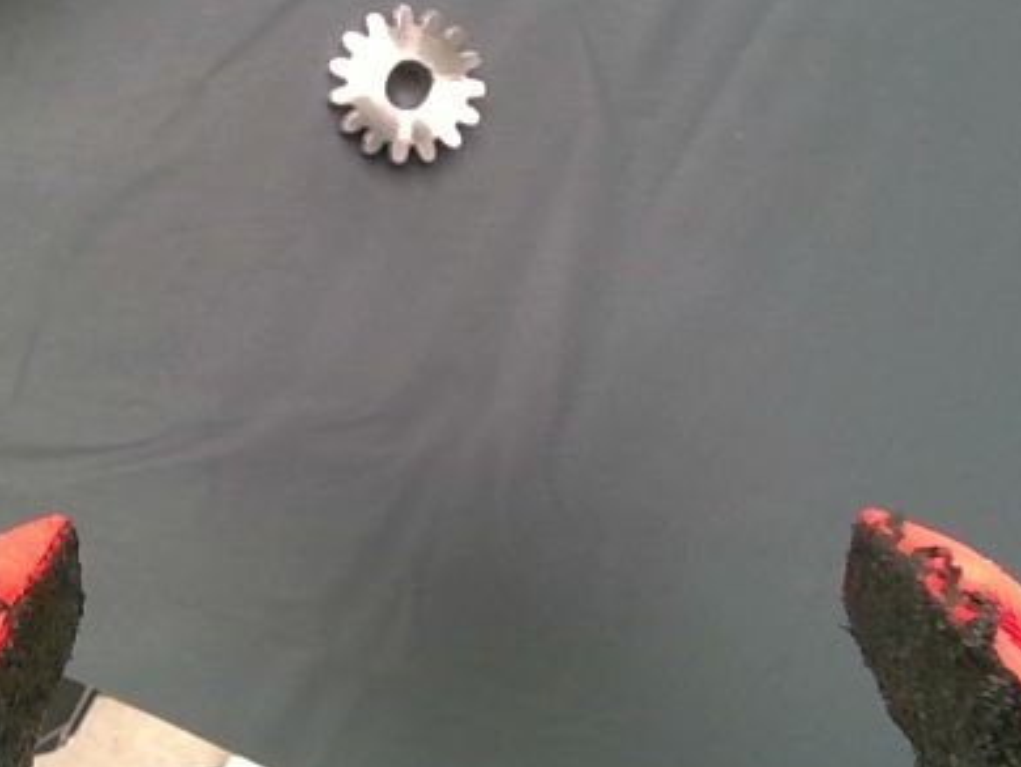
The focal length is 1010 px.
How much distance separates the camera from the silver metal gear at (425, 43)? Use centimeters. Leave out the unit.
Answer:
32.6
